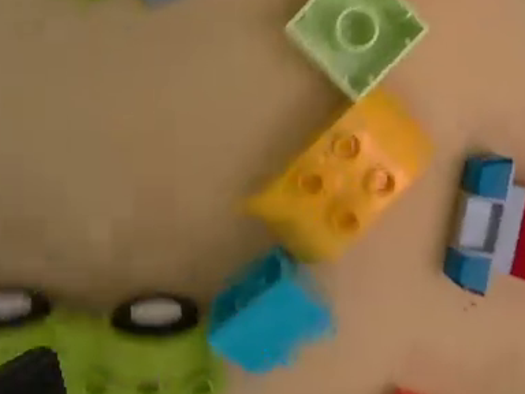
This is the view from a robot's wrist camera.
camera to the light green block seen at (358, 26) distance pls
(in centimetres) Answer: 16.5 cm
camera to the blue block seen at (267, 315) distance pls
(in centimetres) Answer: 17.1 cm
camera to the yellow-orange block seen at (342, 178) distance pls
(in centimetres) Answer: 17.3 cm
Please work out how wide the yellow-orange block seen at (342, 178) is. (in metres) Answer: 0.033 m
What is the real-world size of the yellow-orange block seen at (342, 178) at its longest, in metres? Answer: 0.060 m
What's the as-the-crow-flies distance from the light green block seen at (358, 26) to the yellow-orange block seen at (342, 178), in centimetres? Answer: 4.8 cm
